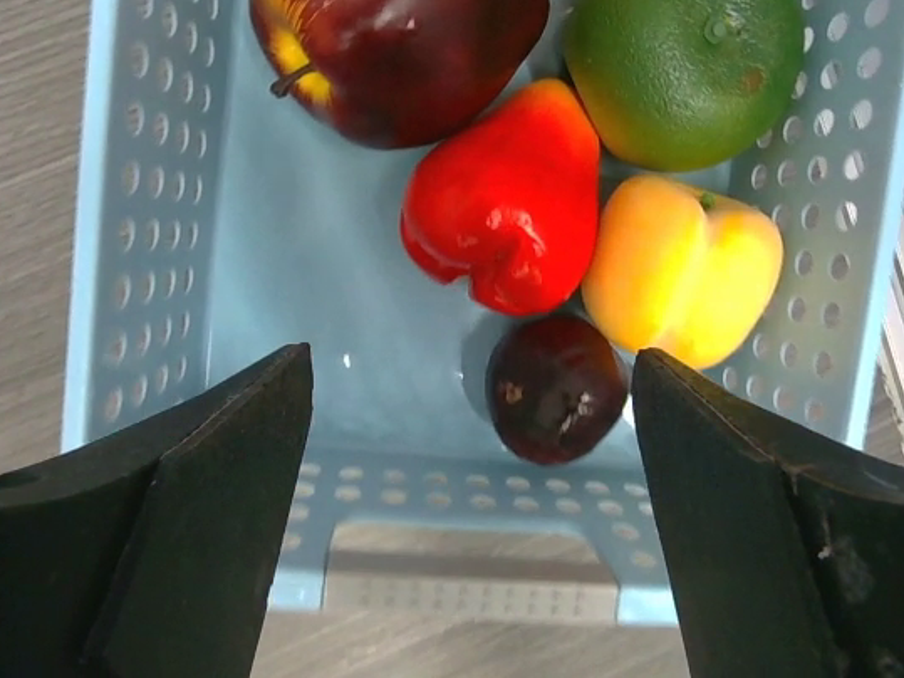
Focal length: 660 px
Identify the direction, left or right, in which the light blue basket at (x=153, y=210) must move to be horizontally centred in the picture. Right
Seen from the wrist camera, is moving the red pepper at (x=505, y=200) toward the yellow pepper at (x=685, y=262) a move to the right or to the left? Right
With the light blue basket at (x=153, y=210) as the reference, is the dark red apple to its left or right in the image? Right
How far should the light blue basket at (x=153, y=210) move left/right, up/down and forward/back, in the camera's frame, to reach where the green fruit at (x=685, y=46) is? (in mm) Right 149 millimetres, up 51 millimetres and forward 21 millimetres
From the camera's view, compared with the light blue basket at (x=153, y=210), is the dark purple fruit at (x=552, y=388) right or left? Right
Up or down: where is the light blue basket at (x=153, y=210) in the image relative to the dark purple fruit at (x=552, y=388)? Up
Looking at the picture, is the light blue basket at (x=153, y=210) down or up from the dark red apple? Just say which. Down
